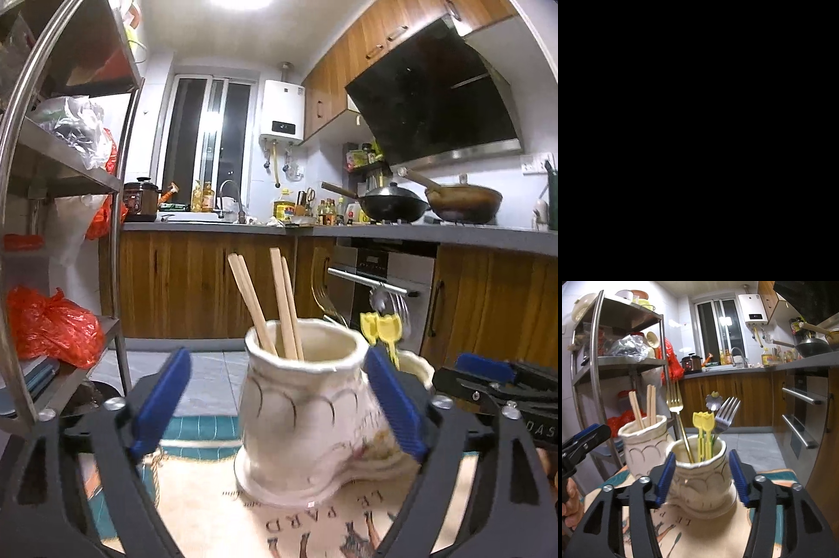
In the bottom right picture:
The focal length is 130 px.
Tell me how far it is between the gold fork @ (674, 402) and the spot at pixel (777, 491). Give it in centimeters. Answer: 19.8 centimeters
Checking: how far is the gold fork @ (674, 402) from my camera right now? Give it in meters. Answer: 0.222 meters
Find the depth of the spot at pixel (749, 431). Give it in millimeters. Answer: 1548 millimeters
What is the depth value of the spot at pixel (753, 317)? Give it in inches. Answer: 53.4 inches
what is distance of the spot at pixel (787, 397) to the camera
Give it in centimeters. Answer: 82.5 centimeters
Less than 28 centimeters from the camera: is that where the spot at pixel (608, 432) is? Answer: Yes
